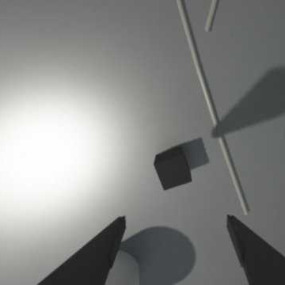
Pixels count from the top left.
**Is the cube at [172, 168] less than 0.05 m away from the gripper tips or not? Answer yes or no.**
No.

